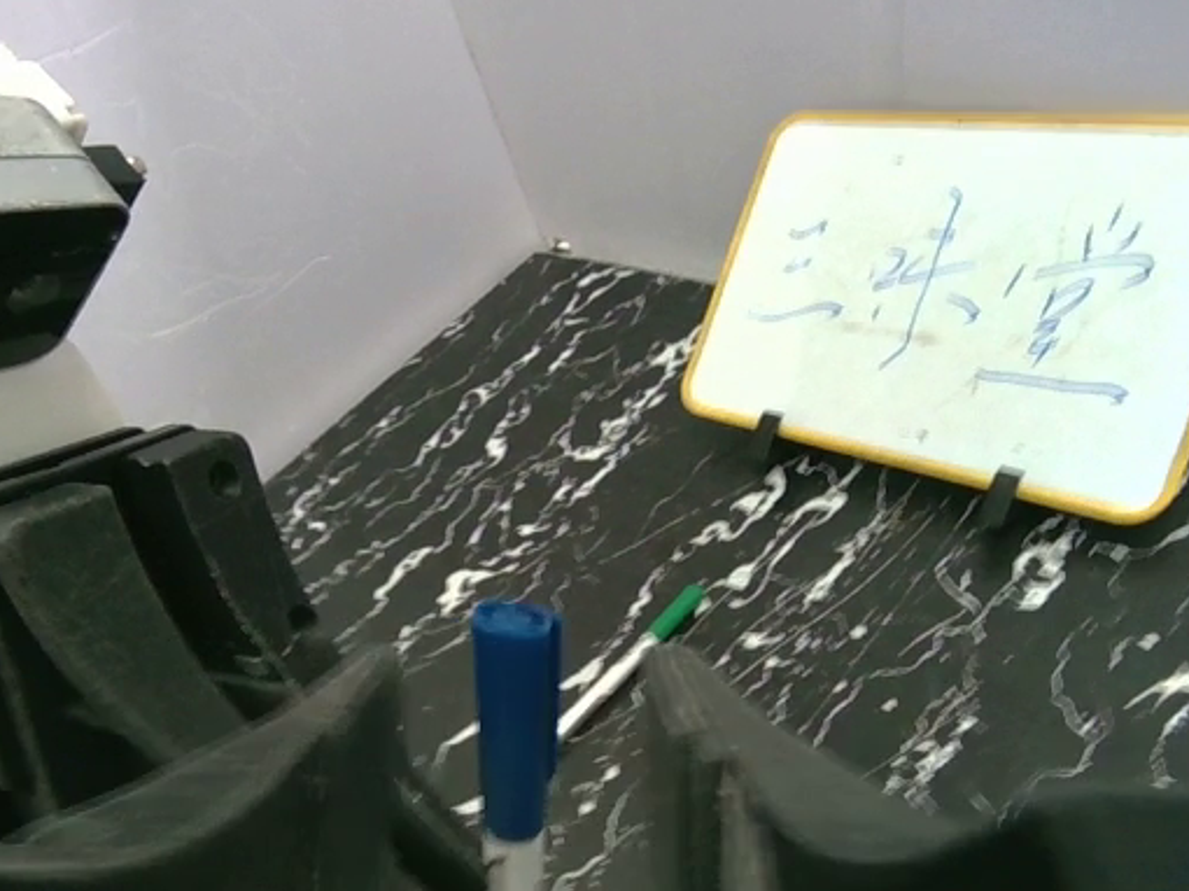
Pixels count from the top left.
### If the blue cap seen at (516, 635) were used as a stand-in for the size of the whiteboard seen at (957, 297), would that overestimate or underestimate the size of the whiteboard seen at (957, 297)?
underestimate

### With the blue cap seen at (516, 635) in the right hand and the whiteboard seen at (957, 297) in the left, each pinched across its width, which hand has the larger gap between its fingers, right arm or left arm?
left arm

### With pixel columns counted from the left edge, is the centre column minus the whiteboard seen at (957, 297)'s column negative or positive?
negative

